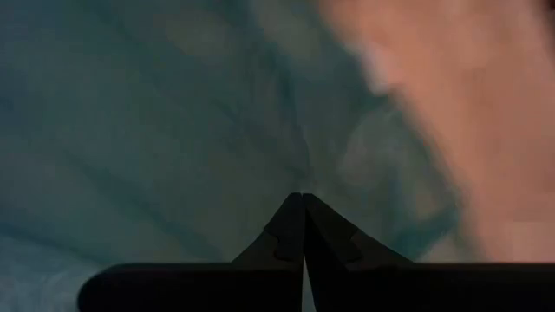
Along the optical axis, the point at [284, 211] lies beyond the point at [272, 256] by 3 centimetres.
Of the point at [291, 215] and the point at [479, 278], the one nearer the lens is the point at [479, 278].
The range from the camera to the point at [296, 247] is 7 centimetres.
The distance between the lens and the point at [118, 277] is 3 centimetres.
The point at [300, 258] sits 6 centimetres from the camera.
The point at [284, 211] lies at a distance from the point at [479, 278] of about 6 centimetres.
